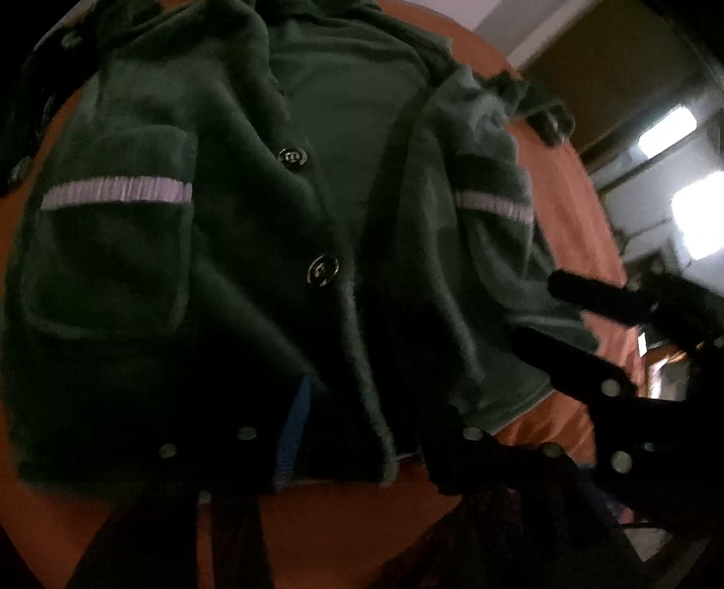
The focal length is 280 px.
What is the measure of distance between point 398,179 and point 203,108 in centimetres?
16.4

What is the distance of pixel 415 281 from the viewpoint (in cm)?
16.4

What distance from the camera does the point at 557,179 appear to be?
366 mm

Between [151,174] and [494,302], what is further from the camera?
[494,302]

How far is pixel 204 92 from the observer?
0.488 ft

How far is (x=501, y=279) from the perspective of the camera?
0.645ft

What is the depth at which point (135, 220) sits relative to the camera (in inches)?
4.30

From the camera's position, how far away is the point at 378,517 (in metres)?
0.148

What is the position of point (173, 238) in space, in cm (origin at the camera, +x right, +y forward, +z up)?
(-9.9, 12.2, 3.5)

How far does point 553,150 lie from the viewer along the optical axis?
0.406m

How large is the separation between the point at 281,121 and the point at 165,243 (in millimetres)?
123

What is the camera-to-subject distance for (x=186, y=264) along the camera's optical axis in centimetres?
12.6

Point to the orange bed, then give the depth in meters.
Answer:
(344, 521), 0.140 meters

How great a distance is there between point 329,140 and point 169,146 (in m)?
0.121

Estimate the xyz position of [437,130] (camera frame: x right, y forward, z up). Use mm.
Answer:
(72, 217, 161)

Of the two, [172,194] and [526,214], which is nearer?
[172,194]

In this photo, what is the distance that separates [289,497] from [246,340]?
9.9cm

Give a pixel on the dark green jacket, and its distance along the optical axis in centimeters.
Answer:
[254,254], 14.3 centimeters

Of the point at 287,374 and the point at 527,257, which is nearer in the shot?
the point at 287,374
